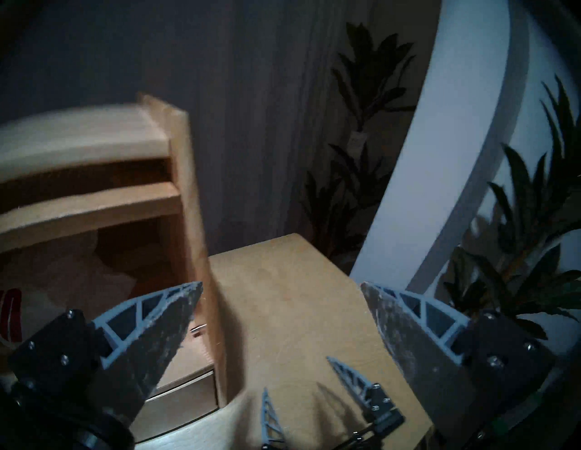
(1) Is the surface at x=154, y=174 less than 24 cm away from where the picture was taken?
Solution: Yep
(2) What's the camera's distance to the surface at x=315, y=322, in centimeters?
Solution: Roughly 47.9 cm from the viewpoint.
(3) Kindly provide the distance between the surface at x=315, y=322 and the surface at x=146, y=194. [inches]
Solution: Around 17.3 in, point to point.
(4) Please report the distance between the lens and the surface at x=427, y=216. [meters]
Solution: Roughly 0.632 m from the viewpoint.
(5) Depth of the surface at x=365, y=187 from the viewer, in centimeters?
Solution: Roughly 120.6 cm from the viewpoint.
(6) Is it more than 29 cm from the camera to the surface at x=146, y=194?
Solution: Nope
